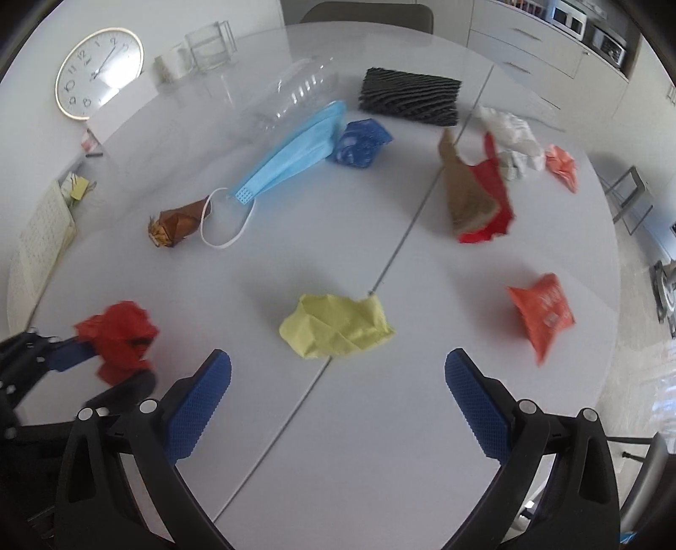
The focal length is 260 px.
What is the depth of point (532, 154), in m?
0.201
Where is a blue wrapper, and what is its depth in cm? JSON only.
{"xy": [359, 141], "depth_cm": 20.1}
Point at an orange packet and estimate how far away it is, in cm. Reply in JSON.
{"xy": [545, 313], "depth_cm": 13.2}
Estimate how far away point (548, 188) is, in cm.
20.3
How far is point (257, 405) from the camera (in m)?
0.149
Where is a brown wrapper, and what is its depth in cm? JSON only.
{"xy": [177, 222], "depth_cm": 19.3}
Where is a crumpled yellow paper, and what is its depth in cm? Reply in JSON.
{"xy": [338, 325], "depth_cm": 14.9}
